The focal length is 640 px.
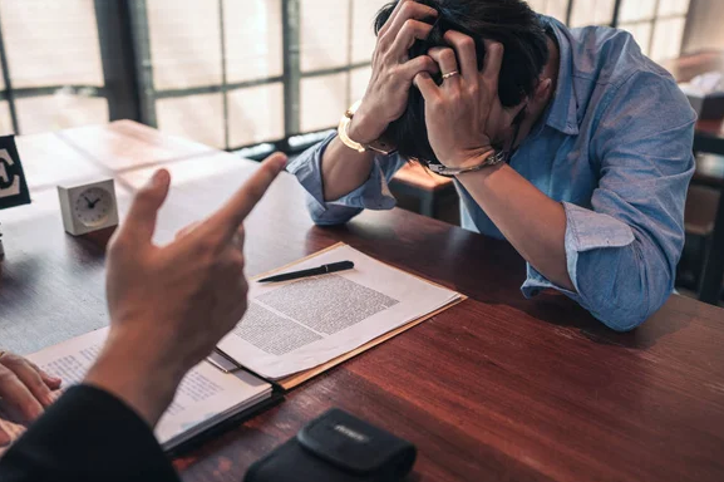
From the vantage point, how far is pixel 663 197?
0.96 metres

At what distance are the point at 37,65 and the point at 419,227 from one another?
152 cm

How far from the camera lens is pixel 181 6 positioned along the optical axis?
2.33m

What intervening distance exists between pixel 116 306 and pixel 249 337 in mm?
337

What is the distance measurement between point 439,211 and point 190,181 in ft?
3.79

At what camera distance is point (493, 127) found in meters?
1.00

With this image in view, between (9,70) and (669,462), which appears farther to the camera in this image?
(9,70)

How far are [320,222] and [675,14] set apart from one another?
5725 millimetres

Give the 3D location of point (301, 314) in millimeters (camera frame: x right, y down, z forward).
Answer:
(-86, 105, 912)

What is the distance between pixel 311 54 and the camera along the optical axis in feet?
9.29

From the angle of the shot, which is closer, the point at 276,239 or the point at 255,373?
the point at 255,373

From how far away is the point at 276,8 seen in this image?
2.62m

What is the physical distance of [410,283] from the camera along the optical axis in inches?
40.3

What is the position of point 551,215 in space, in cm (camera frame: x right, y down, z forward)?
(28, -4, 93)

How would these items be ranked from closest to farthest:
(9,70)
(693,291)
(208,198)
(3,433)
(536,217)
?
(3,433), (536,217), (208,198), (9,70), (693,291)

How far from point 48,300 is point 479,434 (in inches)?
26.4

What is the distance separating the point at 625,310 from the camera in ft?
2.88

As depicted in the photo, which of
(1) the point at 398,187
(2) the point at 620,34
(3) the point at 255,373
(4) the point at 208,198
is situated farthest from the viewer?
(1) the point at 398,187

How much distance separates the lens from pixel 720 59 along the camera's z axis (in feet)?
13.7

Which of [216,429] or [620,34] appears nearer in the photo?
[216,429]

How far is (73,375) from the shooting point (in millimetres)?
755

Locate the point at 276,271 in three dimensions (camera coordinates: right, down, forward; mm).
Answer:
(-140, 51, 1046)

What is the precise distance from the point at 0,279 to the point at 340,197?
0.60 meters
